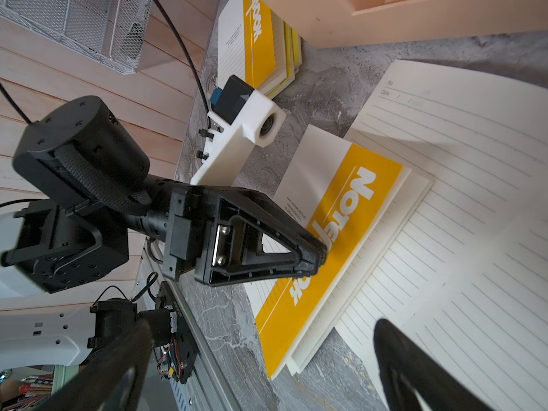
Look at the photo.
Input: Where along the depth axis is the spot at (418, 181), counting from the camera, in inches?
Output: Roughly 7 inches from the viewpoint.
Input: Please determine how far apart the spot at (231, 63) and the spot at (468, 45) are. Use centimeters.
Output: ~30 centimeters
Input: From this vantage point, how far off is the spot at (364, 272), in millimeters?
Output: Its depth is about 202 millimeters.
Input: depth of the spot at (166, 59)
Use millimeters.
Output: I'd estimate 551 millimeters.
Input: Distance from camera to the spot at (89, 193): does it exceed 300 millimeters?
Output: No
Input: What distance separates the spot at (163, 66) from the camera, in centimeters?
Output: Estimated at 55 centimeters.
